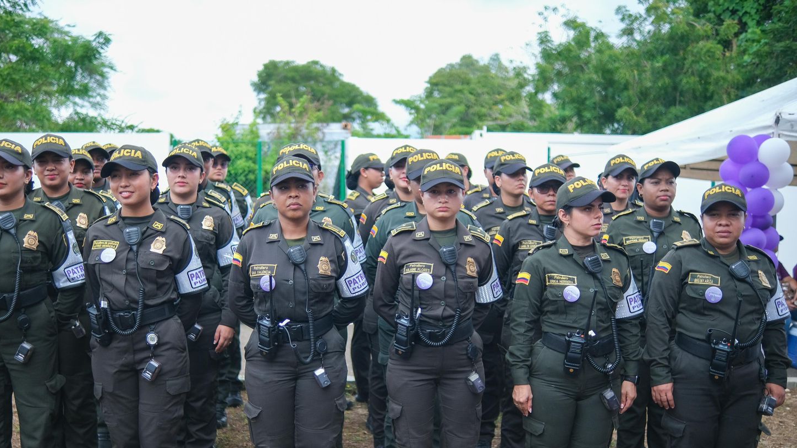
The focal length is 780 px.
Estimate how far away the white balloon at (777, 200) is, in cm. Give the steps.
Opposite edges: (776, 189), (774, 215)
Physical size: about 24.6 cm
Size in the image = sqrt((776 - 774)^2 + (215 - 189)^2) = 26 px
Distance = focal length * physical size / size in the image = 780 * 24.6 / 26 = 738.0 cm
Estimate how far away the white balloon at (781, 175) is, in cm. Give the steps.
Opposite edges: (766, 185), (790, 165)
Physical size: about 29.5 cm
Size in the image = sqrt((790 - 766)^2 + (185 - 165)^2) = 31 px
Distance = focal length * physical size / size in the image = 780 * 29.5 / 31 = 742.3 cm
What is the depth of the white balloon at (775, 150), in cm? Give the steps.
Opposite edges: (758, 152), (790, 152)
Physical size: about 29.1 cm
Size in the image = 790 - 758 = 32 px
Distance = focal length * physical size / size in the image = 780 * 29.1 / 32 = 709.3 cm
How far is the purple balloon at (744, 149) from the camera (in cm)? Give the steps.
Opposite edges: (726, 149), (758, 149)
Physical size: about 29.8 cm
Size in the image = 758 - 726 = 32 px
Distance = focal length * physical size / size in the image = 780 * 29.8 / 32 = 726.4 cm
